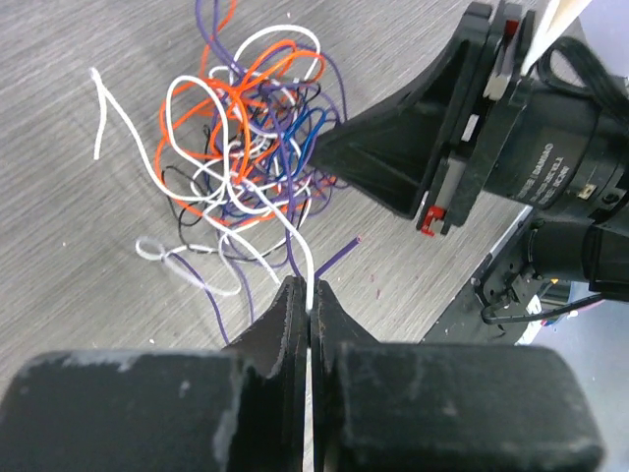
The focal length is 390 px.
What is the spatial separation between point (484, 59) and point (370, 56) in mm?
190

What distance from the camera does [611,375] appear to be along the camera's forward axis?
0.543m

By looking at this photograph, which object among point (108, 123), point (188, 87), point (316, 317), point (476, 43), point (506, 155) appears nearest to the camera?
point (316, 317)

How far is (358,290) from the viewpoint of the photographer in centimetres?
32.2

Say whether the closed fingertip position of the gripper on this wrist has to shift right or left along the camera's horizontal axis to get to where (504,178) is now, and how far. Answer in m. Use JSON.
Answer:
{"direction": "right", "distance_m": 0.090}

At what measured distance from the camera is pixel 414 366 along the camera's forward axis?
3.3 cm

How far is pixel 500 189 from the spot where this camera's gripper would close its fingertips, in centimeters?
10.5

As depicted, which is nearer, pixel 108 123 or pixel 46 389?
pixel 46 389

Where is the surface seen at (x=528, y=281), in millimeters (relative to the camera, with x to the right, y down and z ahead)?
(233, 48, 420)

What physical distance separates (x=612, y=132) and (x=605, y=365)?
522 millimetres

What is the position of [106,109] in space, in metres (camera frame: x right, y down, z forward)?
(-0.124, -0.077, 0.228)

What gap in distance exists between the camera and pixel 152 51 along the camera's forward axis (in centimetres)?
23.9

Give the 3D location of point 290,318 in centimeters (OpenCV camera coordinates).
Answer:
(-0.6, 2.0, 9.9)

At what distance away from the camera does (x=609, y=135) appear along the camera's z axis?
0.157 m

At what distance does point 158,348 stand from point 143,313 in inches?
0.99

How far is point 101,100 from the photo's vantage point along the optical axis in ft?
0.743

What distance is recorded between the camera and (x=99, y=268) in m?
0.229

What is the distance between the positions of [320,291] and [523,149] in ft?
0.365

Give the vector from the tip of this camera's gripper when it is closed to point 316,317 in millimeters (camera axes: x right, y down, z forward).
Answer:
(4, 2, -49)

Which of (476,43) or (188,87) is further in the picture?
(188,87)

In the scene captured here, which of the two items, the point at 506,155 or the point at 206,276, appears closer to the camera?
the point at 506,155

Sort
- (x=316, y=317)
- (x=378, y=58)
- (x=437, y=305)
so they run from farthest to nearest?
(x=437, y=305) > (x=378, y=58) > (x=316, y=317)

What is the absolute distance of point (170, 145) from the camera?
246 millimetres

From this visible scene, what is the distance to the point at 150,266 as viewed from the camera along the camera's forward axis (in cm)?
24.3

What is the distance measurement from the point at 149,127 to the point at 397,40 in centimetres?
22.4

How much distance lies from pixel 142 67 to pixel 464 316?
0.348 metres

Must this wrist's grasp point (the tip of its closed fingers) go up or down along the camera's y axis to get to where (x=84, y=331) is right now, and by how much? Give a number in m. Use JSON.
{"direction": "down", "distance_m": 0.037}
